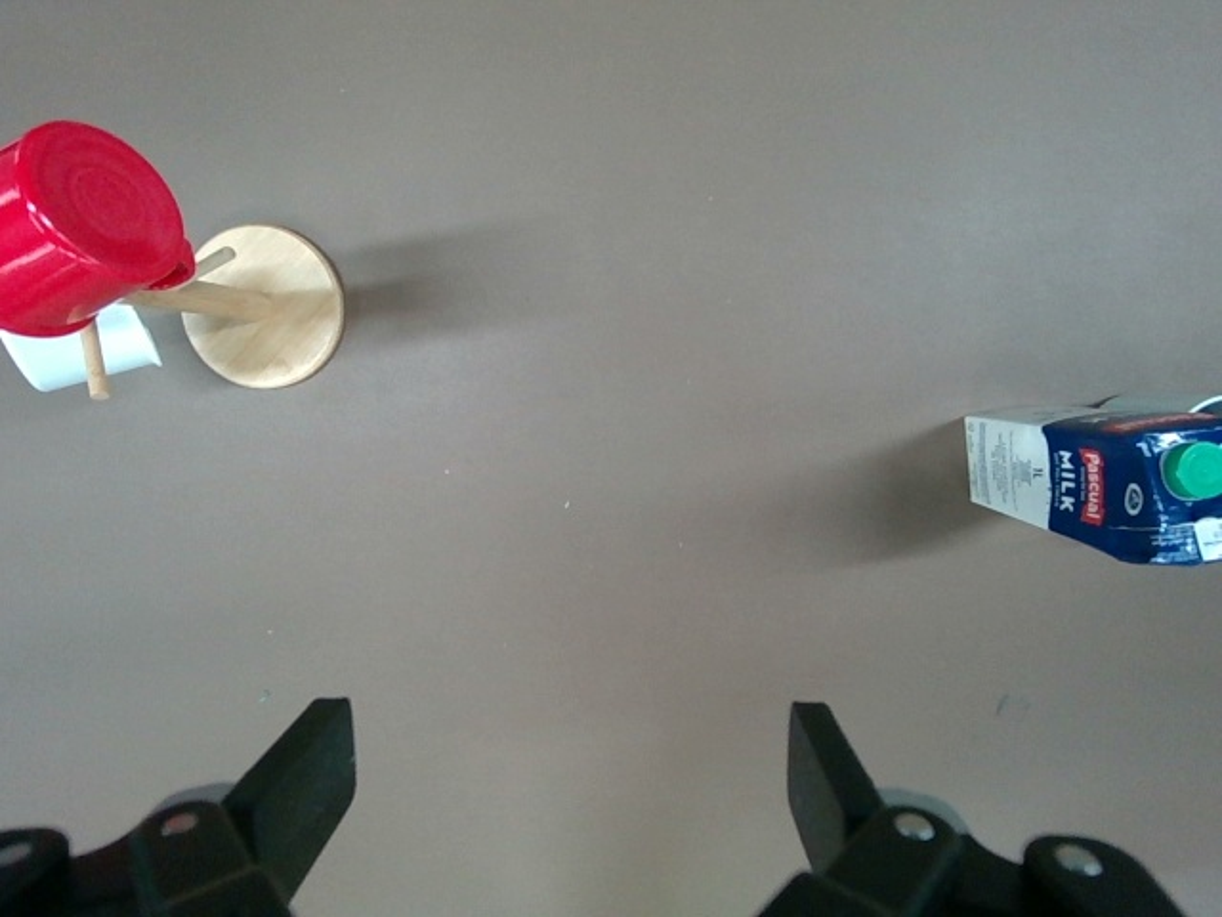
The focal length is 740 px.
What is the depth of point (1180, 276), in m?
0.575
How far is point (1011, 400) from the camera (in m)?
0.590
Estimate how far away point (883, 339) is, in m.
0.583
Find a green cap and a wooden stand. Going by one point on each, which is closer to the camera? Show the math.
Green cap: pixel (1194, 463), depth ≈ 39.3 cm
Wooden stand: pixel (264, 316), depth ≈ 57.3 cm
Compare the depths: 39.3 < 57.3
Closer to the camera: green cap
